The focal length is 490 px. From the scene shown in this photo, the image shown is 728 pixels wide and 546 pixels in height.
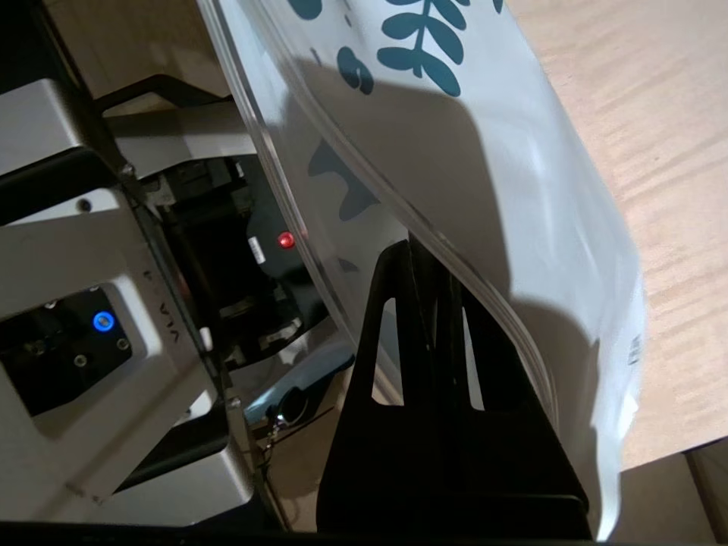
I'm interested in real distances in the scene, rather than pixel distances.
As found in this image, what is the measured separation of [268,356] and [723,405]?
660 millimetres

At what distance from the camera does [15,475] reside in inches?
7.93

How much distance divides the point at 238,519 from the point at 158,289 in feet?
0.688

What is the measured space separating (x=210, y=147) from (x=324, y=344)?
354 mm

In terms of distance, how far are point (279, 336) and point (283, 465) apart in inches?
15.75

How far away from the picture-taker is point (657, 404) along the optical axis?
25.2 cm

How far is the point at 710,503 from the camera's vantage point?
1.060m

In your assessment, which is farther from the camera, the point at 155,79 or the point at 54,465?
the point at 155,79

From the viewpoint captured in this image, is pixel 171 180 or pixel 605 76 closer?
pixel 605 76

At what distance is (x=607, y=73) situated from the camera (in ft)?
0.734

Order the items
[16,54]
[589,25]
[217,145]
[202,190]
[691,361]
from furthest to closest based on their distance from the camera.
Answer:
[202,190]
[217,145]
[16,54]
[691,361]
[589,25]

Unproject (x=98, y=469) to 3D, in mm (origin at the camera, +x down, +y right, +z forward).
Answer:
(99, -133, 249)

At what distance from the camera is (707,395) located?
0.819ft

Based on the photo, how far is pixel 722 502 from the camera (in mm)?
1019

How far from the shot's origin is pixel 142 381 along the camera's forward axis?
32.3cm

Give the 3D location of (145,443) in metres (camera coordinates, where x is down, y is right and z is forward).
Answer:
(0.103, -0.131, 0.299)

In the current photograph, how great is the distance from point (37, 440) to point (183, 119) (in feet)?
2.062

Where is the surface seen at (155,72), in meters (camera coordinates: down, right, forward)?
(-0.404, -0.419, 0.995)

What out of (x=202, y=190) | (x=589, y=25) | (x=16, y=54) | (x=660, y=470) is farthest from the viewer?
(x=660, y=470)

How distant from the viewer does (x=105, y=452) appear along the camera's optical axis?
0.259 m

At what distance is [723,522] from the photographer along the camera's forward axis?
41.21 inches

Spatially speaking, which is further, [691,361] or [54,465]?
[691,361]

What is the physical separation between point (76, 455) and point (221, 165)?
60.7cm
